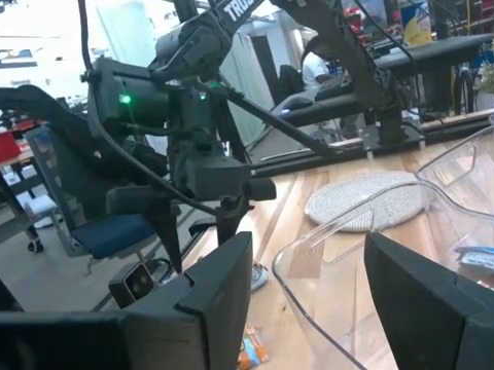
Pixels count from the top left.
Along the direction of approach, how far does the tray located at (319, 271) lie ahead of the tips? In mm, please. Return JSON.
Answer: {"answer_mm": 251}
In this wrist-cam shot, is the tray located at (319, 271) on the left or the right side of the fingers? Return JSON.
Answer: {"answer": "right"}
